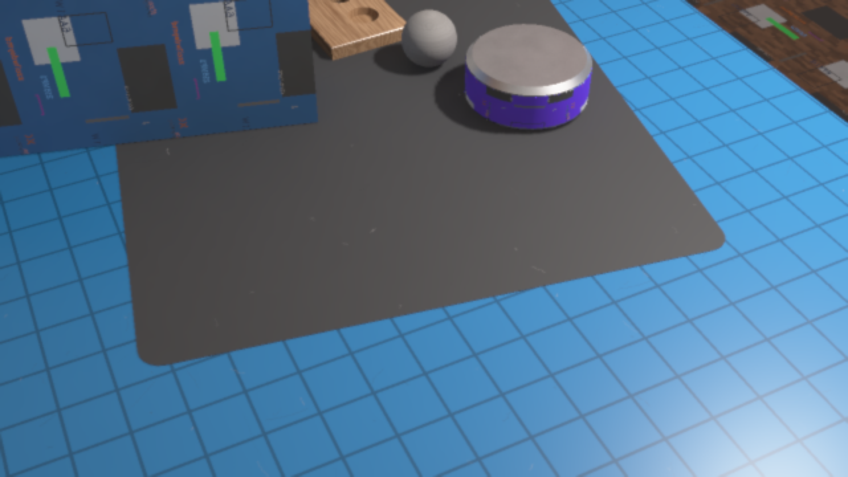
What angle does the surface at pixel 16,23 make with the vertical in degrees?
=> 0 degrees
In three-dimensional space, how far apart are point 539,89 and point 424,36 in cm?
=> 10 cm
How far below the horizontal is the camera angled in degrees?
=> 43 degrees
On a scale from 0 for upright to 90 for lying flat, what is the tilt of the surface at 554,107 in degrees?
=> 0 degrees
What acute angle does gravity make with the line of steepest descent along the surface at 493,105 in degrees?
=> 0 degrees
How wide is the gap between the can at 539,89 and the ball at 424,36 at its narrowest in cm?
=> 2 cm
